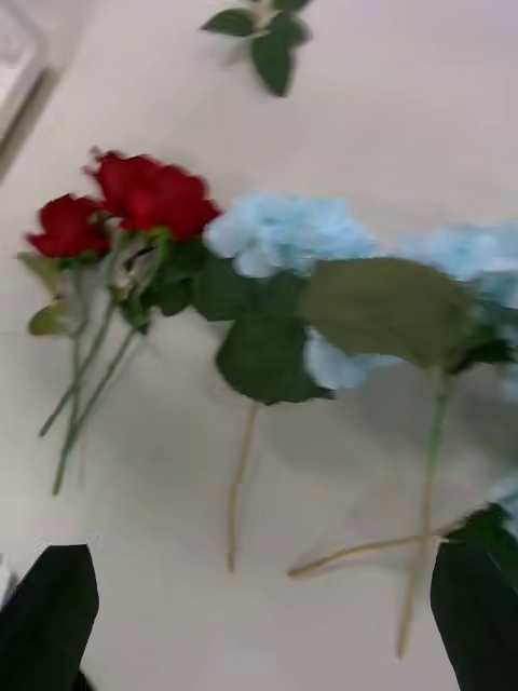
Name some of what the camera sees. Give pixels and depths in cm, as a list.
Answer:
- table [140,475]: 40.0 cm
- blue flowers [291,231]: 29.4 cm

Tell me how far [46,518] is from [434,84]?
0.551m

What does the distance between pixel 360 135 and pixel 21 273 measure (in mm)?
434

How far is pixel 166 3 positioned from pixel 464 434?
23.72 inches

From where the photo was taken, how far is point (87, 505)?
41.9cm

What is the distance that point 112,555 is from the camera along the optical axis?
39.5cm

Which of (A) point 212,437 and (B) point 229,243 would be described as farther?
(A) point 212,437

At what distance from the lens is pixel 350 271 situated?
0.195m

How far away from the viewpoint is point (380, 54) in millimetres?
385

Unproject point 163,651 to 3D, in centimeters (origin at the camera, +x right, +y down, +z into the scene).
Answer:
(-7.6, 25.8, 35.5)

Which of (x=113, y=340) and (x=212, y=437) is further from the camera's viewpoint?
(x=113, y=340)

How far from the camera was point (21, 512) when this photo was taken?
0.454 meters

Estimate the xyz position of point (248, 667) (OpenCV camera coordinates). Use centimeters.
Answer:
(-0.4, 24.8, 32.4)

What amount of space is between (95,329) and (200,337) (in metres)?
0.135

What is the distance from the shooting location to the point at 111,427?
42.6cm

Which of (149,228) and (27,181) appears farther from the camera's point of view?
(27,181)

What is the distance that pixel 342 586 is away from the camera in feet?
1.011

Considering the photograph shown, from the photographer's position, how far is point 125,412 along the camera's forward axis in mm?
422
